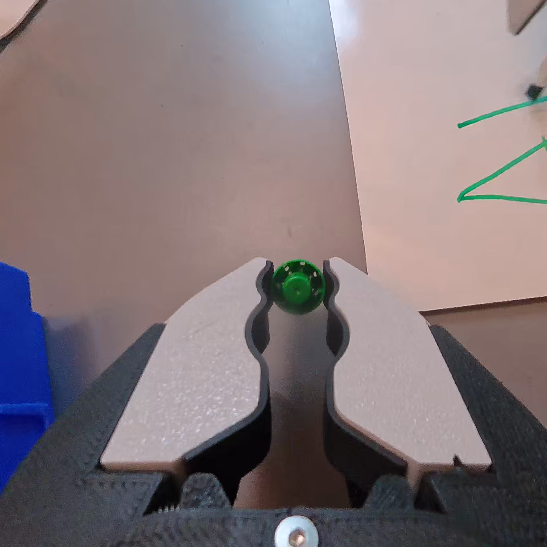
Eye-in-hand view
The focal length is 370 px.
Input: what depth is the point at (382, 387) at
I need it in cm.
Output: Roughly 7.5 cm from the viewpoint.
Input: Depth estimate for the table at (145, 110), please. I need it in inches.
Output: It's roughly 8.9 in from the lens.
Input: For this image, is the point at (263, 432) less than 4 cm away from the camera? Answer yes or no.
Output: no
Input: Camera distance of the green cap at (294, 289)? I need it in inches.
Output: Roughly 4.6 in from the viewpoint.
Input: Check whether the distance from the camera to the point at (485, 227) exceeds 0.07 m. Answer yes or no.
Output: yes
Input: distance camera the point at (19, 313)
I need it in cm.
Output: Maybe 16.4 cm.
